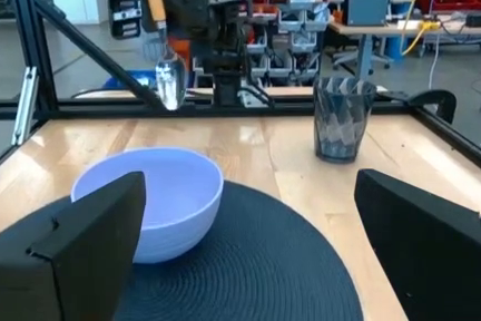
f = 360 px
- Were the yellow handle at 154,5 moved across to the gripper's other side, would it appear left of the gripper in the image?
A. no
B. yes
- A. no
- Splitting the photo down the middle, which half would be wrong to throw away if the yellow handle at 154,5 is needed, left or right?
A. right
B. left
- B. left
